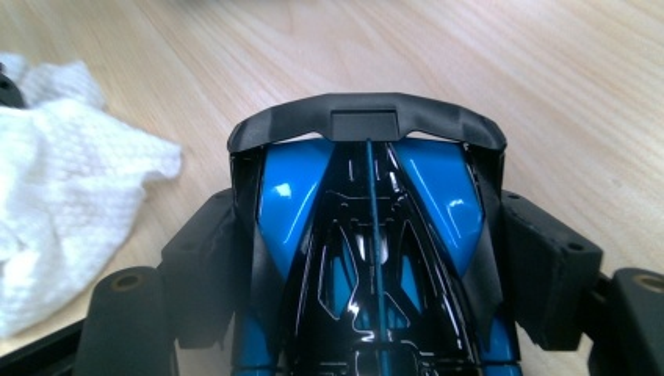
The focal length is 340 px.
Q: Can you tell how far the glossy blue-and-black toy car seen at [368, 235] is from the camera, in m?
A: 0.070 meters
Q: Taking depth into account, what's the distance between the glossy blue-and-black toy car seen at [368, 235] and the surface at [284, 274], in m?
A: 0.019 meters
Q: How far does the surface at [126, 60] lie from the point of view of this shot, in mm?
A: 154 millimeters
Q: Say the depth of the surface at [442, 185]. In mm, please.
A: 71 millimeters
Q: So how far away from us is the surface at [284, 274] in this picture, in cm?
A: 6.8 centimeters
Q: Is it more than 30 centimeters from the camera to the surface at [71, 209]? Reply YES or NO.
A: NO
